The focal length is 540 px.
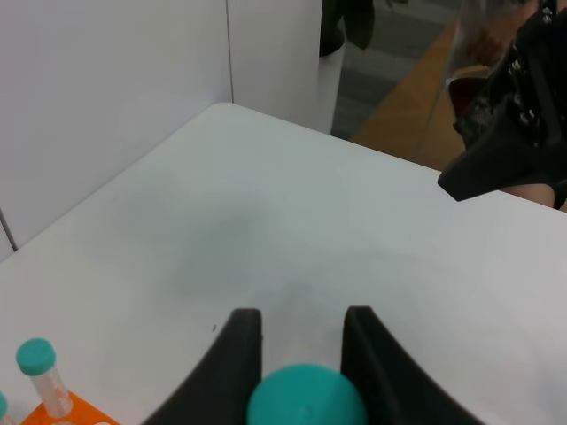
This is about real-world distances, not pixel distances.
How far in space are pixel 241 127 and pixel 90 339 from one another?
1.157 feet

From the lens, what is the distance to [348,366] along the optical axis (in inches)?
3.70

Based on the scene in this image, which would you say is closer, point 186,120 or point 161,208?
point 161,208

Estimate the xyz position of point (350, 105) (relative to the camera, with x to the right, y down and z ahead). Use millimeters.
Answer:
(235, -420, 2063)

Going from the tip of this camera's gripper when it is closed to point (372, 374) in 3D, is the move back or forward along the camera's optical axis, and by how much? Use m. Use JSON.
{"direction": "back", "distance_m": 0.033}

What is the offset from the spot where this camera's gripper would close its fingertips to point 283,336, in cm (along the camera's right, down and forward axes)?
(-0.8, 7.4, 33.6)

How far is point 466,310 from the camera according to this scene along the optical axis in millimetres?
487

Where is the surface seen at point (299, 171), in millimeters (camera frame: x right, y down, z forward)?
(12, -53, 645)

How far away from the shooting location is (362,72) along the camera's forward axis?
227.8cm

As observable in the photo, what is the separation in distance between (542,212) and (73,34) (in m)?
0.512

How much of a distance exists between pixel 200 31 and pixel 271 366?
62.8cm

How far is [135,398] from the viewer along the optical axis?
1.373 feet

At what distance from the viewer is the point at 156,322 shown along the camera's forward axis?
47.2 centimetres

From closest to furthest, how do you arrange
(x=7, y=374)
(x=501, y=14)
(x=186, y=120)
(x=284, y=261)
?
1. (x=7, y=374)
2. (x=284, y=261)
3. (x=186, y=120)
4. (x=501, y=14)

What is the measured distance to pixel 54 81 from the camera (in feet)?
1.632

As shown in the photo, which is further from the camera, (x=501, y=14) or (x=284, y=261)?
(x=501, y=14)

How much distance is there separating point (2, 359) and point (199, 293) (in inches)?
6.71

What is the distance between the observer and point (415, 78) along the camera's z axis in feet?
7.364

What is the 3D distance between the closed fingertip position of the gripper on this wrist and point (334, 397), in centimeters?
2.9

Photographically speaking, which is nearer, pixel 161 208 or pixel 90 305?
pixel 90 305

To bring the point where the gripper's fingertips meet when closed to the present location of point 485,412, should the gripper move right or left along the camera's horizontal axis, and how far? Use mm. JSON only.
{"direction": "right", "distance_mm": 149}

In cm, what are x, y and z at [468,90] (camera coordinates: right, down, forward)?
(44.2, -30.7, 133.4)

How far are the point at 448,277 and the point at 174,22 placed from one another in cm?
40.6

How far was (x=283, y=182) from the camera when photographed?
2.053ft

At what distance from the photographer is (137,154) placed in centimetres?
64.5

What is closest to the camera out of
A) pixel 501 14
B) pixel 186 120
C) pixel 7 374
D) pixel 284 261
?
pixel 7 374

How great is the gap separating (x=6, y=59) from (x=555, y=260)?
1.749 feet
